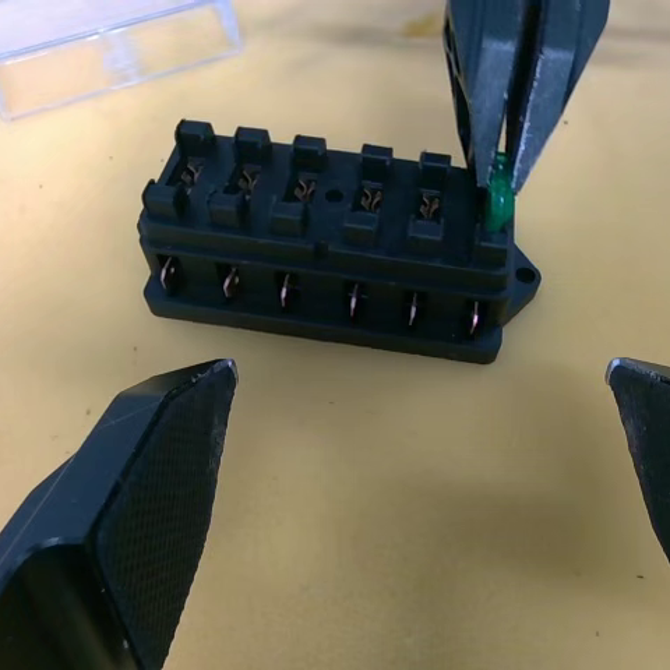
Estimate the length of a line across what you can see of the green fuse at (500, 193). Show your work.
Actual size ≈ 1.7 cm
Endpoints: (500, 152), (500, 229)
Size in the image = 229 − 152 = 77 px
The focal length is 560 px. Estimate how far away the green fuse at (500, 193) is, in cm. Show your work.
Depth = focal length × actual size ÷ size in the image = 560 × 1.7 ÷ 77 = 12.4 cm
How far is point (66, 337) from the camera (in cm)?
14.3
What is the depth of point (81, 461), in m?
0.064
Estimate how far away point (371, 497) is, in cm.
11.8
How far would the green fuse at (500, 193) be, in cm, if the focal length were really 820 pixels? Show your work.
Depth = focal length × actual size ÷ size in the image = 820 × 1.7 ÷ 77 = 18.1 cm
